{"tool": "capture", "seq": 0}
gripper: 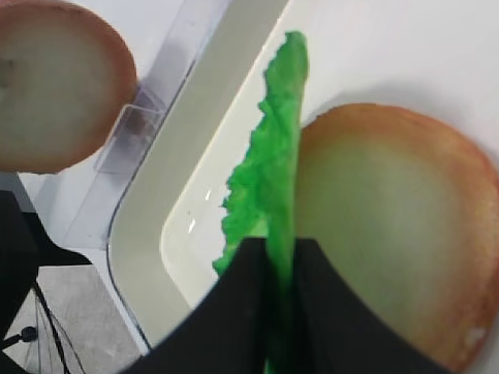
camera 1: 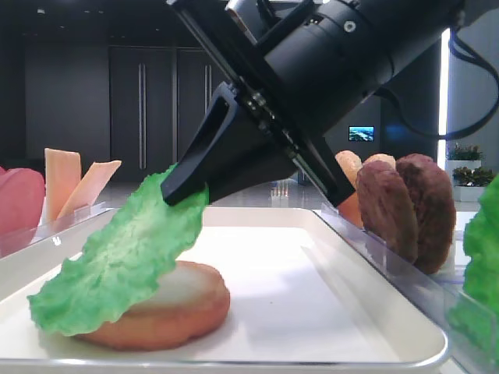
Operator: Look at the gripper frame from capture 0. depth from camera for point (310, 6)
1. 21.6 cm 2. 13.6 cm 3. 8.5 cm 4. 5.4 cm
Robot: 1.
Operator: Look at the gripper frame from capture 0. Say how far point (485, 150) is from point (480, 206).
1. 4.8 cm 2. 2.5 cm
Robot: 2.
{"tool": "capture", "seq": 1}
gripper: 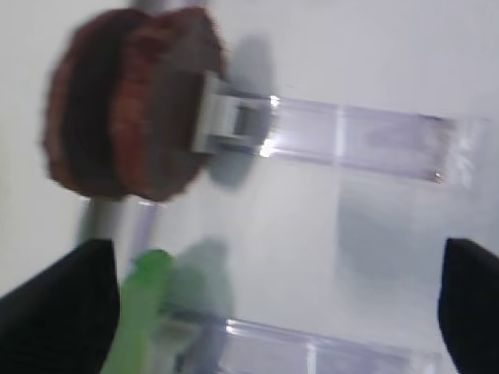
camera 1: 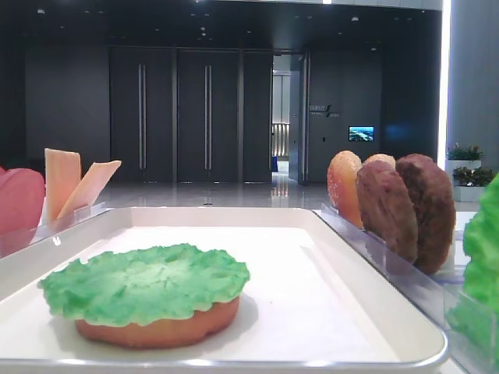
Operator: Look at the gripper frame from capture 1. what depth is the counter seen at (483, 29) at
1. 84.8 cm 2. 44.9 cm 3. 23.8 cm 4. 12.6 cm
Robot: 3.
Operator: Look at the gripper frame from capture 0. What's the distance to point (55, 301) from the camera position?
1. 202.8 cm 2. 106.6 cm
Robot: 1.
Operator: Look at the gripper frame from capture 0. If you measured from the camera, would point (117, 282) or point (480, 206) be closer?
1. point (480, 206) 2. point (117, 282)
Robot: 1.
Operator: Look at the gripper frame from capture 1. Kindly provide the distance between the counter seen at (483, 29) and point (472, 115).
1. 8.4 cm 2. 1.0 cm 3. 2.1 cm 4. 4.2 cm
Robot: 4.
